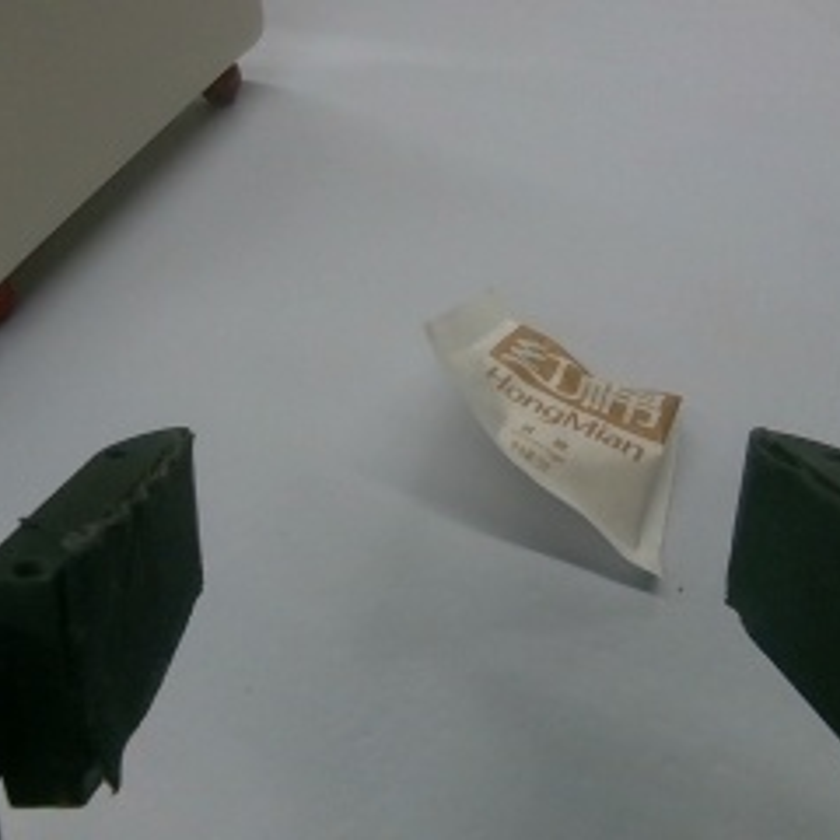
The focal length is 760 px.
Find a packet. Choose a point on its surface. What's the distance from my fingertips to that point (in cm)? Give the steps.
Where the fingertips would meet: pixel (454, 464), depth ≈ 11.2 cm
Packet: pixel (582, 428), depth ≈ 16.3 cm
Forward = object depth - fingertip depth = 16.3 - 11.2 = 5.1 cm
Right of the fingertips ≈ 3.2 cm
Down from the fingertips ≈ -0.5 cm
Distance = √(forward² + right² + down²) = √(5.1² + 3.2² + (-0.5)²) = 6.0 cm
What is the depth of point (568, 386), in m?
0.17
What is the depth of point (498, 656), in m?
0.15
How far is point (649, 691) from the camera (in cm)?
14.2
